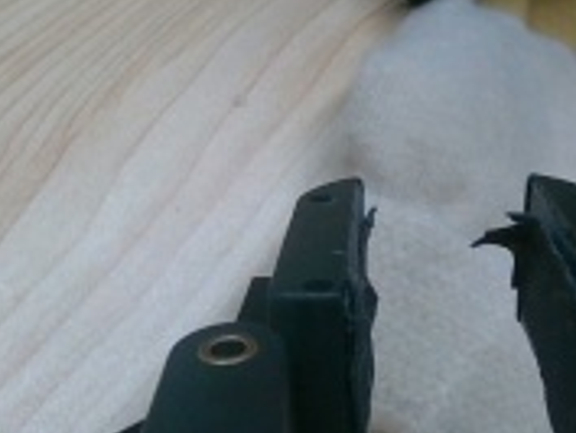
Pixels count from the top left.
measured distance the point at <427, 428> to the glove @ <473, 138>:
7.3 centimetres
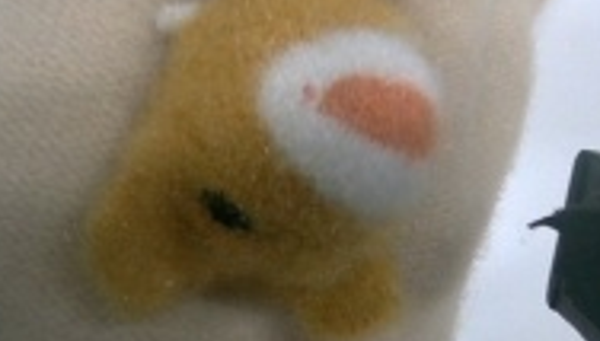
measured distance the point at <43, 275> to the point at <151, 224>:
1.3 centimetres
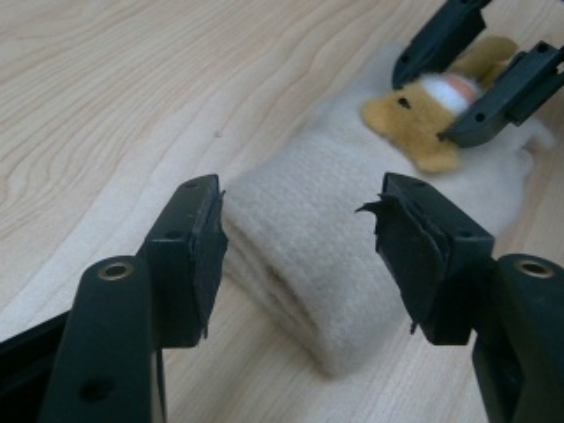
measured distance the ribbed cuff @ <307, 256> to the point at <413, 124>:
6.4 centimetres
